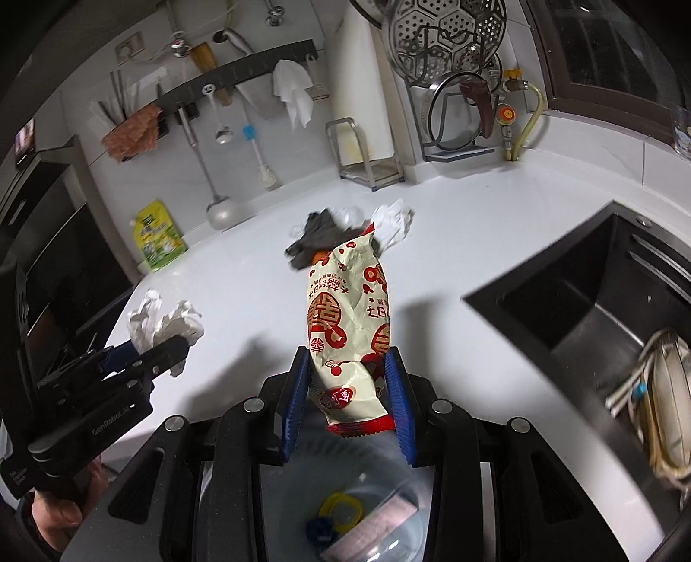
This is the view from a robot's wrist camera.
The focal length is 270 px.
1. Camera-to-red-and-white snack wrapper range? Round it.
5 inches.
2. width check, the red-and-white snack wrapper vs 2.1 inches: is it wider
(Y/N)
N.
